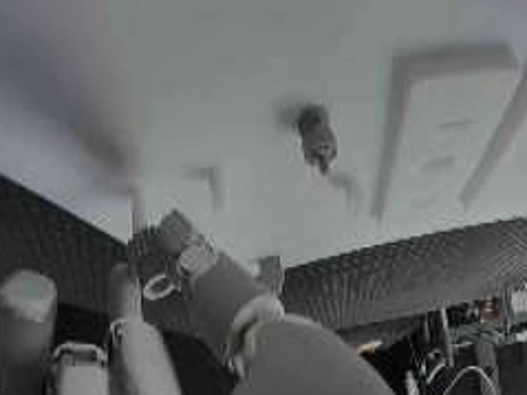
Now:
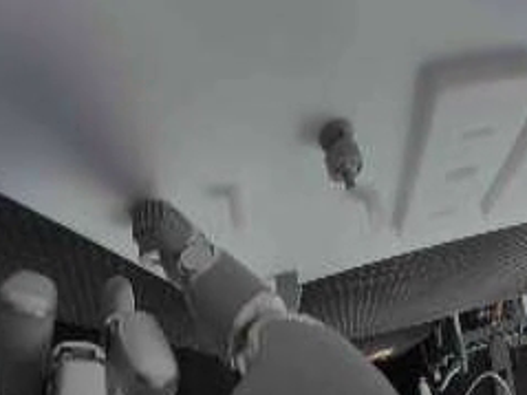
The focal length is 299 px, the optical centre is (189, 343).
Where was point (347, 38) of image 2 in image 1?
[320, 32]
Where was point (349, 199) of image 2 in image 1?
[329, 186]
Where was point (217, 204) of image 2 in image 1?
[199, 185]
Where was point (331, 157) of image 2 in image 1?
[307, 142]
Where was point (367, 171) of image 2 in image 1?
[343, 157]
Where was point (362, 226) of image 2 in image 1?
[342, 213]
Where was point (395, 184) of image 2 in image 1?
[373, 172]
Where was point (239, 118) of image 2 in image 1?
[219, 104]
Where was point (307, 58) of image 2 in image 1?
[283, 50]
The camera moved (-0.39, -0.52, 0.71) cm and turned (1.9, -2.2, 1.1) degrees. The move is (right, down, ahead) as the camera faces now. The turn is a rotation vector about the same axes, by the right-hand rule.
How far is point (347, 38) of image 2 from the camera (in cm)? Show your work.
Match in image 1: (320, 32)
Lens distortion: too large to triangulate
Estimated depth ~ 6.2 cm
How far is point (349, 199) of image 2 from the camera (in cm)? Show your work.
Match in image 1: (329, 186)
Lens distortion: too large to triangulate
Estimated depth ~ 13.8 cm
